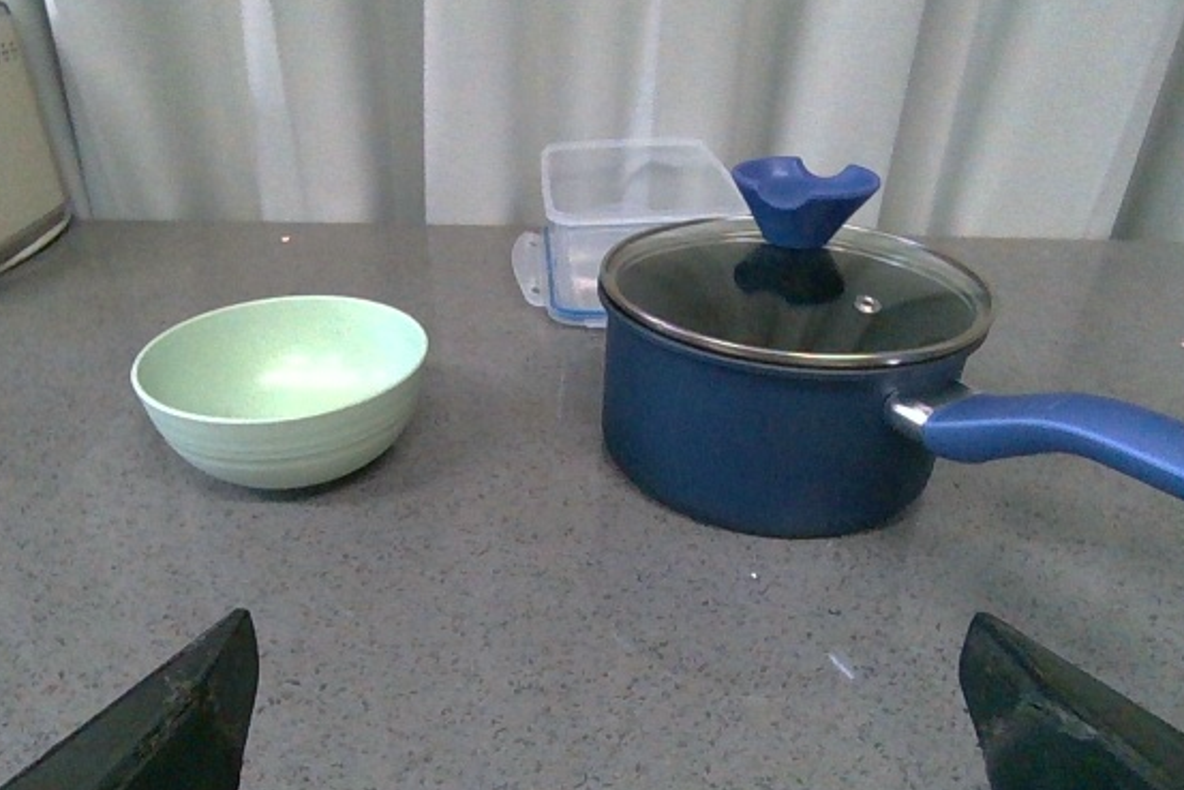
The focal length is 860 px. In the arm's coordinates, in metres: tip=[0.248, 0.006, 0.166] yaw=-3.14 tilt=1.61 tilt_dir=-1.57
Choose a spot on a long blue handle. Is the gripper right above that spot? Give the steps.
Long blue handle: at (1152, 448)
Going straight down, the gripper lands: below the image
Offset right in the image ≈ 0.176 m
Offset up in the image ≈ 0.143 m
Image right, in the arm's axes = (cos(yaw), sin(yaw)) = (cos(-3.14), sin(-3.14)) = (-1.000, -0.002)
Image up, in the arm's axes = (-sin(yaw), cos(yaw)) = (0.002, -1.000)
Move = offset right × image right + offset up × image up = 0.176 × (-1.000, -0.002) + 0.143 × (0.002, -1.000) = (-0.176, -0.143) m
Target = tip + move = (0.248, 0.006) + (-0.176, -0.143) = (0.072, -0.137) m
Distance to move = √((-0.176)² + (-0.143)²) = 0.227 m
Lined up (within 0.02 m)? 0.227 ≥ 0.02, so no
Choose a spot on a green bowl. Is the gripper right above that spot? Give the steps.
Green bowl: at (281, 390)
Going straight down, the gripper lands: below the image
Offset right in the image ≈ -0.140 m
Offset up in the image ≈ 0.333 m
Image right, in the arm's axes = (cos(yaw), sin(yaw)) = (cos(-3.14), sin(-3.14)) = (-1.000, -0.002)
Image up, in the arm's axes = (-sin(yaw), cos(yaw)) = (0.002, -1.000)
Move = offset right × image right + offset up × image up = -0.140 × (-1.000, -0.002) + 0.333 × (0.002, -1.000) = (0.141, -0.333) m
Target = tip + move = (0.248, 0.006) + (0.141, -0.333) = (0.389, -0.327) m
Distance to move = √(0.141² + (-0.333)²) = 0.362 m
Lined up (within 0.02 m)? 0.362 ≥ 0.02, so no
